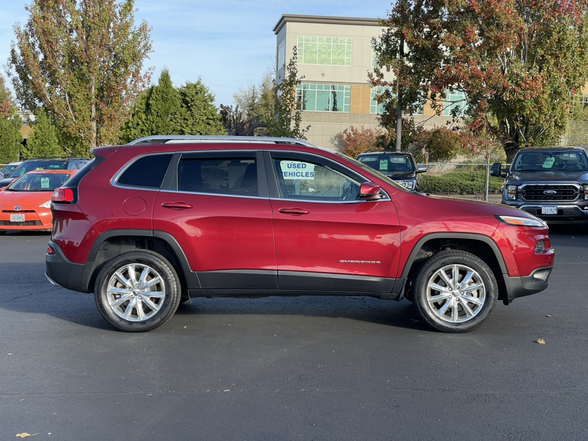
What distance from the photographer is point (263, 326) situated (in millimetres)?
6691

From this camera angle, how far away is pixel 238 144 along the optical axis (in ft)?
21.4

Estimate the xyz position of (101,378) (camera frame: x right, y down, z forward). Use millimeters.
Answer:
(-1485, 1221, 5082)

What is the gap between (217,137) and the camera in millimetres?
6691

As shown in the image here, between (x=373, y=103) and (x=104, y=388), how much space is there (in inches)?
1863

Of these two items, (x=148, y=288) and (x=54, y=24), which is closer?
(x=148, y=288)

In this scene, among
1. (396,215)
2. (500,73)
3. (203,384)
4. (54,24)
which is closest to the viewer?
(203,384)

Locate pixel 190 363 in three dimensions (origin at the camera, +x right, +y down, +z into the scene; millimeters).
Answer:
(-858, 1189, 5480)

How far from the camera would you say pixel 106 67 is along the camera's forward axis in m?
26.8

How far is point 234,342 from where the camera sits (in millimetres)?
6117

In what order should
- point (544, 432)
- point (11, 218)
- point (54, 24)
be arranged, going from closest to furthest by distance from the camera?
point (544, 432), point (11, 218), point (54, 24)

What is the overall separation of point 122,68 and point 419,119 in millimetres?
29196

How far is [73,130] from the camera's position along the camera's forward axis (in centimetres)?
2722

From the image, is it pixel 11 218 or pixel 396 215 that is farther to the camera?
pixel 11 218

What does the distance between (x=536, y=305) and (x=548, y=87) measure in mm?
15773

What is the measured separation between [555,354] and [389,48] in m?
19.3

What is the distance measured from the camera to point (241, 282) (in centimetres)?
632

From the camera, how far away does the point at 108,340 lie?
244 inches

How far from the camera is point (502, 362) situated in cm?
549

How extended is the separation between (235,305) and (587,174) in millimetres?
10306

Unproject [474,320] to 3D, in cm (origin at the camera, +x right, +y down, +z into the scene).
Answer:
(174, 95, 632)

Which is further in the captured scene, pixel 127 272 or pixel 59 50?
pixel 59 50

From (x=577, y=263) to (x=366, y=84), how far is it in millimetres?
41508
